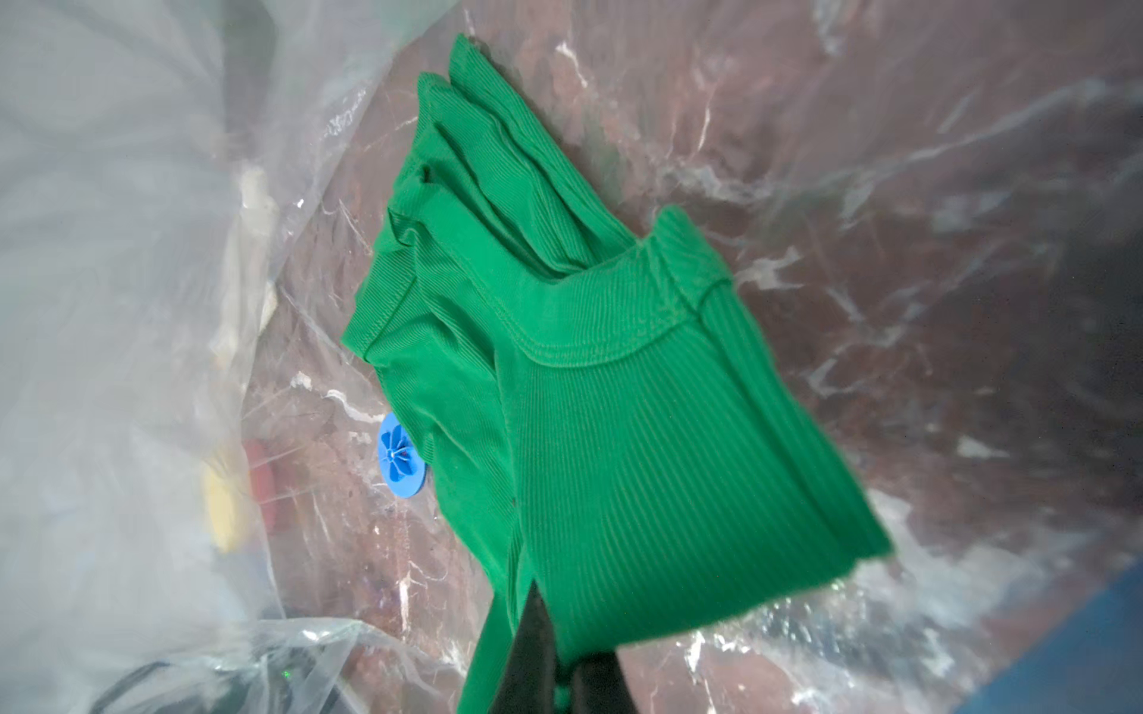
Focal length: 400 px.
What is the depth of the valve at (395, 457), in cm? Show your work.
Actual size ≈ 5.3 cm
Endpoints: (379, 429), (417, 493)
Apparent size = √((417 − 379)² + (493 − 429)²) = 74 px
Depth = focal length × actual size / apparent size = 400 × 5.3 / 74 = 28.6 cm
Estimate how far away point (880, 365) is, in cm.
12.2
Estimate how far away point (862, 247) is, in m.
0.123
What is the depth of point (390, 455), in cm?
27.8
